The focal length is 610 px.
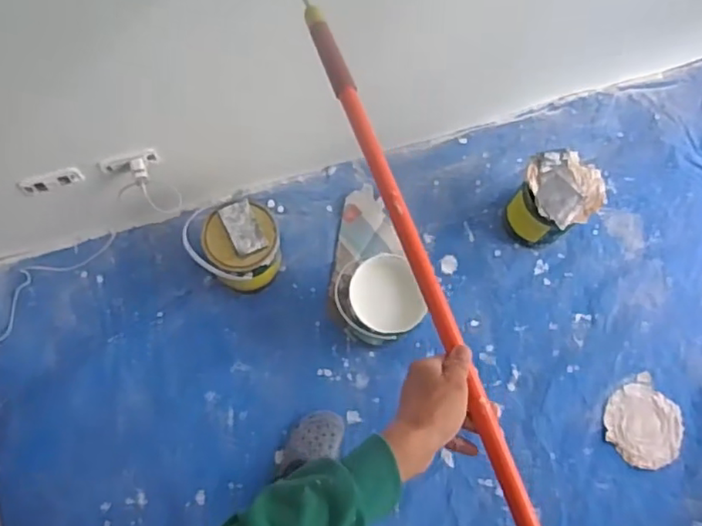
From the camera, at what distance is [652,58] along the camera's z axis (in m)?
1.664

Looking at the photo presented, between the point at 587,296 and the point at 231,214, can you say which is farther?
the point at 587,296

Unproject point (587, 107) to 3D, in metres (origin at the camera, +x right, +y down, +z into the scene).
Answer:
(0.638, -0.420, 1.646)

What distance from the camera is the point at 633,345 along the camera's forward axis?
57.85 inches

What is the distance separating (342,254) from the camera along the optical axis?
1487 mm

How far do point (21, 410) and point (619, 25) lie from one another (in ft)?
5.704

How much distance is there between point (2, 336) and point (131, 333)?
0.275 m

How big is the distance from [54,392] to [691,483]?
144.4 cm

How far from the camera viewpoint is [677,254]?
1.557 m

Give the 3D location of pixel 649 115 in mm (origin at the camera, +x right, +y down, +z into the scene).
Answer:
(815, -403, 1664)

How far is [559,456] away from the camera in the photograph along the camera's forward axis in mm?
1377

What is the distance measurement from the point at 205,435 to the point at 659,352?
108.2 cm

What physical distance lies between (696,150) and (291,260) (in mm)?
1127

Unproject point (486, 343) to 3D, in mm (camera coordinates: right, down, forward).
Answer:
(324, 193, 1459)

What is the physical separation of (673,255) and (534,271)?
37.1 centimetres

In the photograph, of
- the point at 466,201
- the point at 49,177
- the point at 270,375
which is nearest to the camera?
the point at 49,177

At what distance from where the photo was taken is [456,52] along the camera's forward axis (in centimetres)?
155.8

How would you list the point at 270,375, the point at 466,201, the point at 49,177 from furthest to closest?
the point at 466,201, the point at 270,375, the point at 49,177

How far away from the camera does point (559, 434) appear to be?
1394 mm

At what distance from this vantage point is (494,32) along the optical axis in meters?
1.556

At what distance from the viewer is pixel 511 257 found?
5.013 ft

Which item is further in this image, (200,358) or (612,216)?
(612,216)

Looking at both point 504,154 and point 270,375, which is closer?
point 270,375
